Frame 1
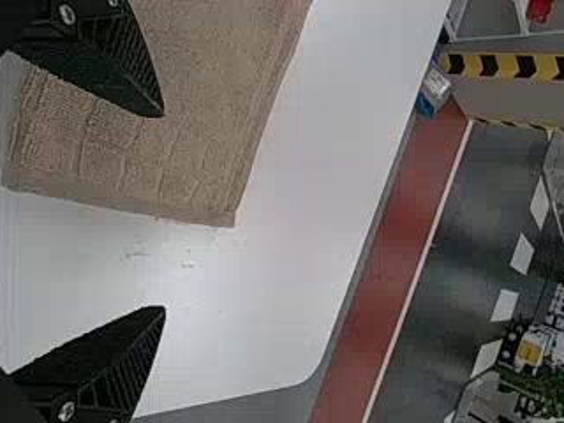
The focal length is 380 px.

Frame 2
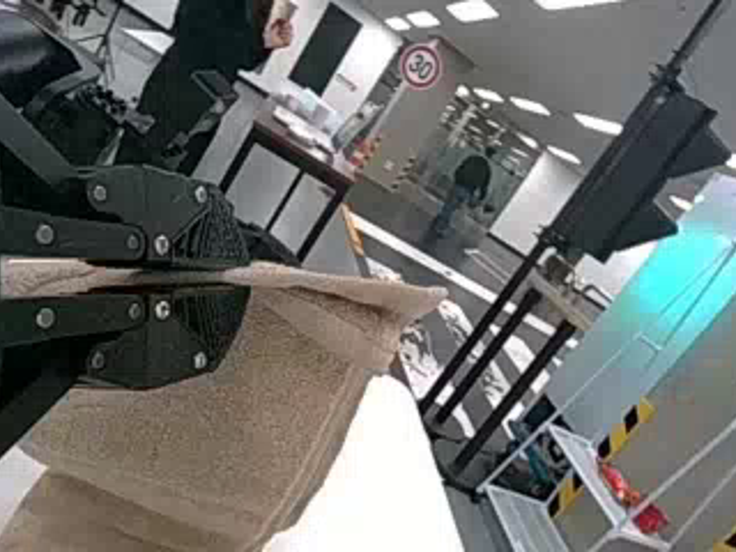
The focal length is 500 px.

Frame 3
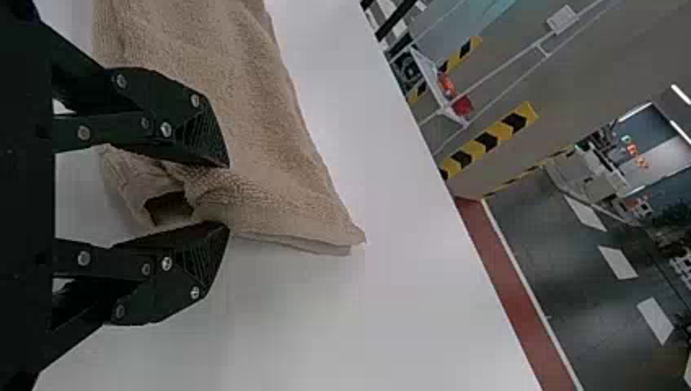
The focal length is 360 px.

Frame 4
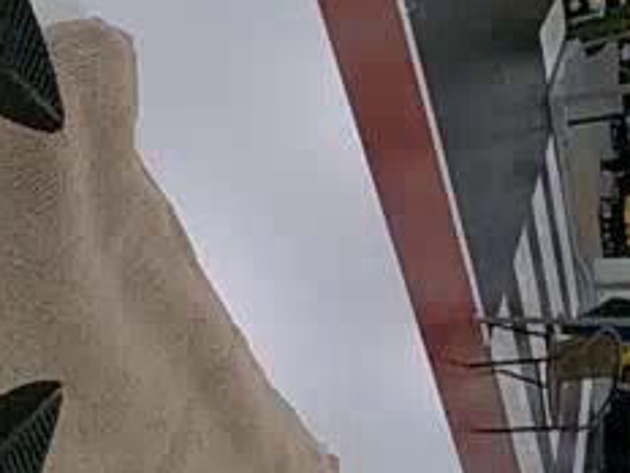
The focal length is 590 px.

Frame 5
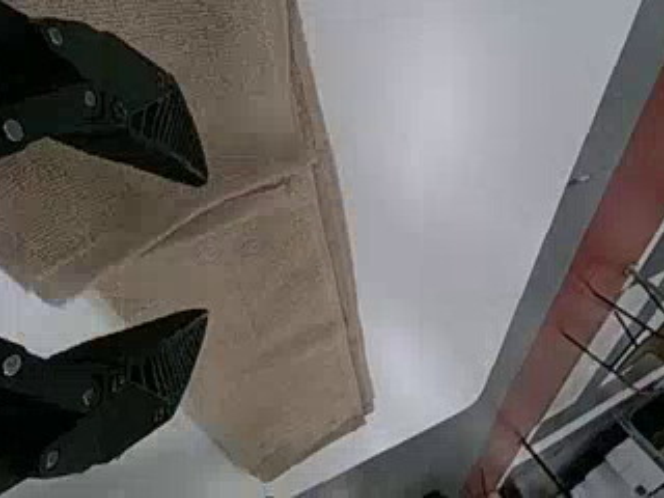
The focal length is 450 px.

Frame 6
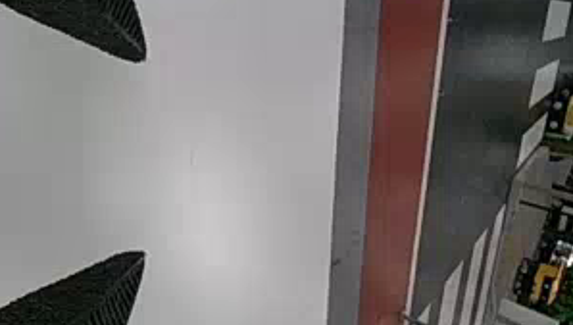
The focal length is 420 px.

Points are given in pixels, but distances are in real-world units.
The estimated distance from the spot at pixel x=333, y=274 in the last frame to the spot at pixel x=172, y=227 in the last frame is 211.7 centimetres.
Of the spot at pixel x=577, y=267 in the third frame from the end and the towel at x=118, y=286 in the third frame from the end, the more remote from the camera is the spot at pixel x=577, y=267 in the third frame from the end.
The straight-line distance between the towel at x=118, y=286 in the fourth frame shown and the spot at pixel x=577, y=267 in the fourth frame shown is 716.5 centimetres.
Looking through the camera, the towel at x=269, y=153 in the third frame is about 27.9 centimetres away.
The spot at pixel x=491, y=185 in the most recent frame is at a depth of 494.6 centimetres.
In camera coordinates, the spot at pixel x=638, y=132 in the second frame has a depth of 188.1 centimetres.
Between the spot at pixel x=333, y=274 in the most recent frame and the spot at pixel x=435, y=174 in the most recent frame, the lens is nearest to the spot at pixel x=333, y=274 in the most recent frame.
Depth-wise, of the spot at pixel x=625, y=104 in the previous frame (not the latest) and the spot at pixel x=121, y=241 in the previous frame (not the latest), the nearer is the spot at pixel x=121, y=241 in the previous frame (not the latest).
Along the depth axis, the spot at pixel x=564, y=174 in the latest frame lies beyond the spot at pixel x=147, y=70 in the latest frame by 816.5 centimetres.
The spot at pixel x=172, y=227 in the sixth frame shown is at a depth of 35.1 centimetres.
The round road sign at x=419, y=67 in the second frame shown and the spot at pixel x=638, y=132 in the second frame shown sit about 400.9 centimetres from each other.
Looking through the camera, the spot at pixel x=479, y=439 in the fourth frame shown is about 357.8 centimetres away.
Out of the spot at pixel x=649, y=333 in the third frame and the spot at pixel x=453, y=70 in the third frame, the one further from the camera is the spot at pixel x=649, y=333 in the third frame.
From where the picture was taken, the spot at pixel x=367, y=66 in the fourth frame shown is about 258.7 centimetres away.
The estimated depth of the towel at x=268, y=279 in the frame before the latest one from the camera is 35.1 centimetres.
